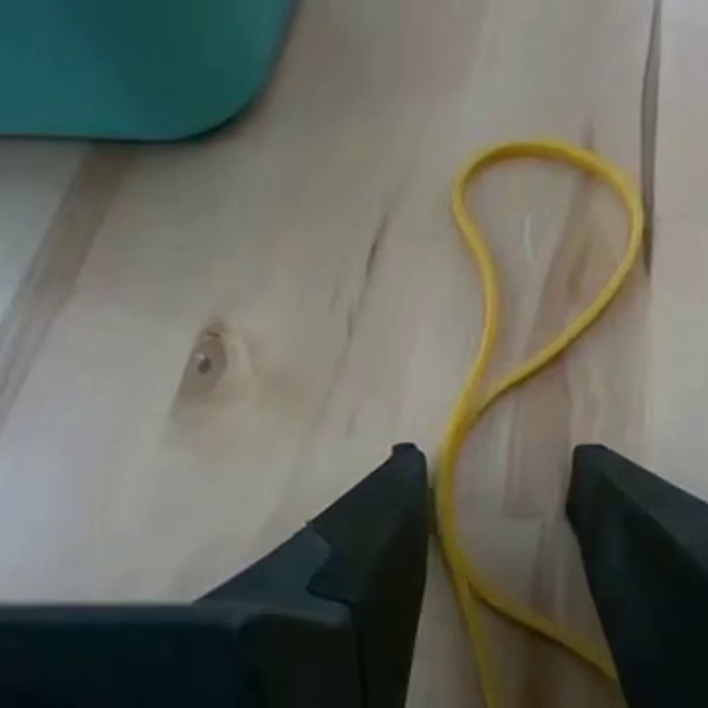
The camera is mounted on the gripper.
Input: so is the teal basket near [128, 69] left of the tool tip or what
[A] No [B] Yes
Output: [B]
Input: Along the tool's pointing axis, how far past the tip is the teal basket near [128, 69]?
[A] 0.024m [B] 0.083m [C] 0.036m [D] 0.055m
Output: [C]
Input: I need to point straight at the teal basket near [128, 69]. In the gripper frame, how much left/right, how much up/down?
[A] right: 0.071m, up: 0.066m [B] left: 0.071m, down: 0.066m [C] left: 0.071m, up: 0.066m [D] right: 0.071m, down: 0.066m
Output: [C]
